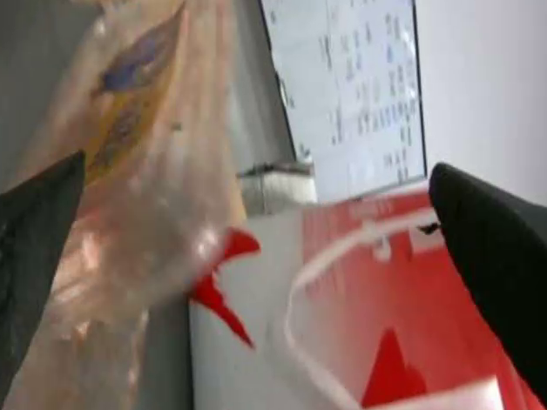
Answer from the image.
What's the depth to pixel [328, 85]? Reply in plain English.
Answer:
From where the picture was taken, pixel [328, 85] is about 328.1 cm away.
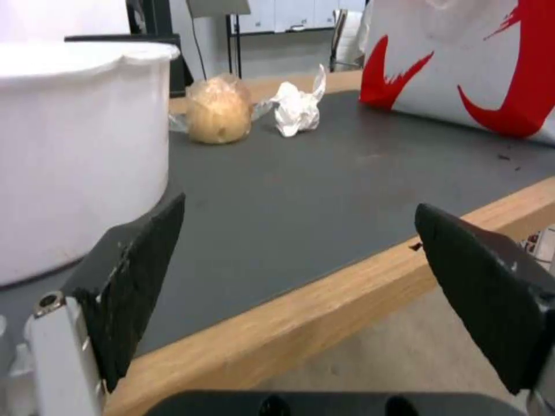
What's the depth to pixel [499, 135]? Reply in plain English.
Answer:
From where the picture was taken, pixel [499, 135] is about 36.2 cm away.
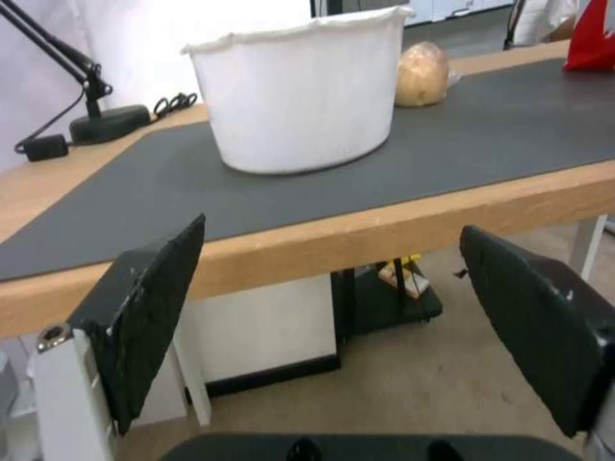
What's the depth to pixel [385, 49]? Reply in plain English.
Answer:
From where the picture was taken, pixel [385, 49] is about 26.6 cm away.
